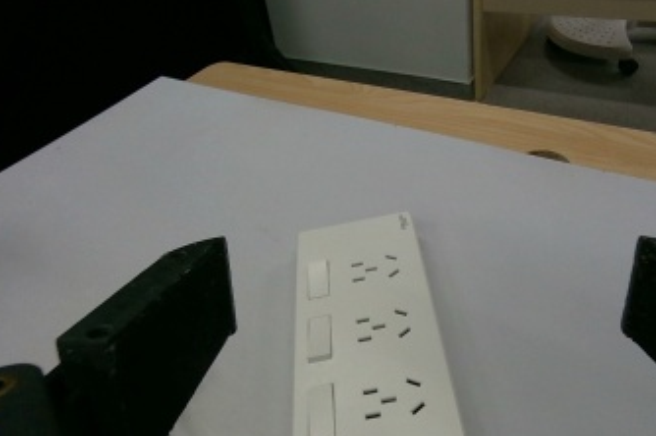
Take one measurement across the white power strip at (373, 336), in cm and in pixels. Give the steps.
Actual size ≈ 8.4 cm
Edges: (295, 336), (438, 336)
Size in pixels = 438 - 295 = 143 px
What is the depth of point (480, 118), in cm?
46.4
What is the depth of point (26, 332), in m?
0.32
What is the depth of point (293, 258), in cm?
33.2
